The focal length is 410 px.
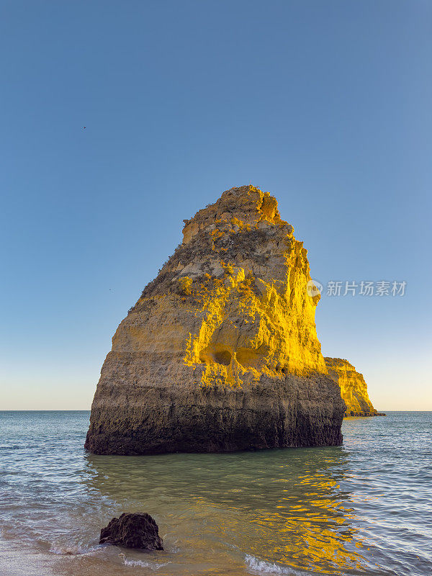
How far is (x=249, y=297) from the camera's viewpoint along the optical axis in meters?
18.8

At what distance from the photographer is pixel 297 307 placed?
2155 centimetres

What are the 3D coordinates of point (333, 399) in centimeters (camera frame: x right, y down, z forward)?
(580, 551, 2048)

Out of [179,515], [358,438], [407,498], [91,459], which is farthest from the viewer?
[358,438]

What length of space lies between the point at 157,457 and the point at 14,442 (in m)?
14.6

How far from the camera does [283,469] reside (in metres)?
12.6

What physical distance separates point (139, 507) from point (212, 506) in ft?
4.71

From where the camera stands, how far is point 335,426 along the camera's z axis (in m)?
20.5

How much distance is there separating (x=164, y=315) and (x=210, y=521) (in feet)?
36.3

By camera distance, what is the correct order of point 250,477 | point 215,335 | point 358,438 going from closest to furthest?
point 250,477 < point 215,335 < point 358,438

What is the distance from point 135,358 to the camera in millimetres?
17234

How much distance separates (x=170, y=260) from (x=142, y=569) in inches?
693

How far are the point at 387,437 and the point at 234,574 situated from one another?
2854 centimetres

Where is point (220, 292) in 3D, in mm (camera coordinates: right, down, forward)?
(207, 207, 18250)

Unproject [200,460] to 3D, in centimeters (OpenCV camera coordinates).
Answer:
(-54, 597, 1430)

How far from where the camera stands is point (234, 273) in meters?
19.1

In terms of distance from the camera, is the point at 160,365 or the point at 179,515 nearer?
the point at 179,515

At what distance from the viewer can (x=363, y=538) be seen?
6.37m

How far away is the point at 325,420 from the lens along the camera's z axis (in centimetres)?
1992

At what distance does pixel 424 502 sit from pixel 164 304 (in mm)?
11901

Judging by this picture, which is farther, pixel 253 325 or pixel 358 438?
pixel 358 438

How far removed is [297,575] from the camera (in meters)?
4.89

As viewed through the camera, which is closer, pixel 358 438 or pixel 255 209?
pixel 255 209
